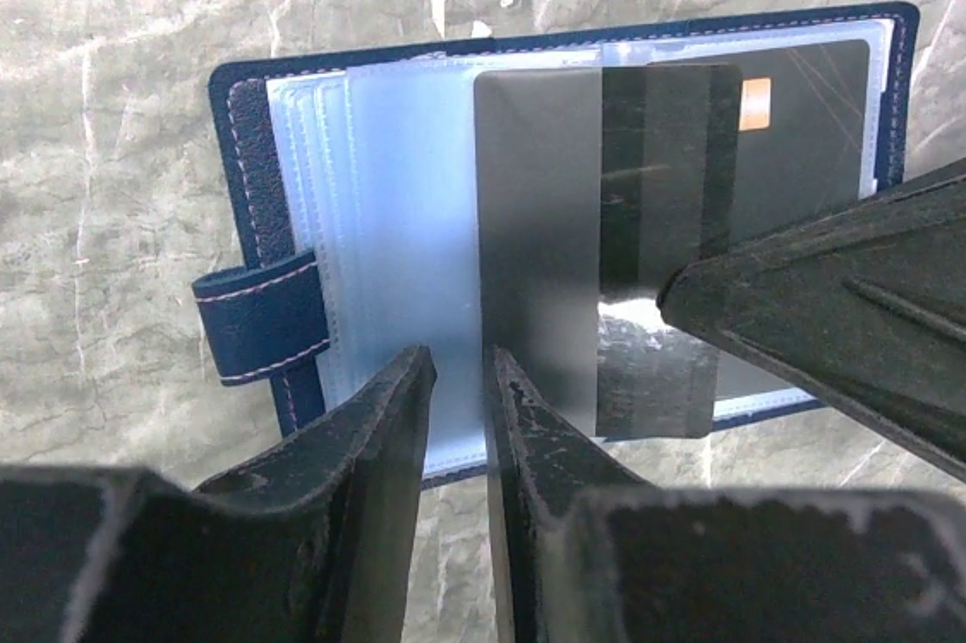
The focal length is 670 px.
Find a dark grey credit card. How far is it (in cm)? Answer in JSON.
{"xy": [534, 246], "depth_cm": 15.4}
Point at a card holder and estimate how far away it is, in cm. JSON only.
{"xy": [362, 177], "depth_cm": 13.9}
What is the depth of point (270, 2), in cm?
12.7
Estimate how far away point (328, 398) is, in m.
0.152
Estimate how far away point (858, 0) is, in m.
0.167
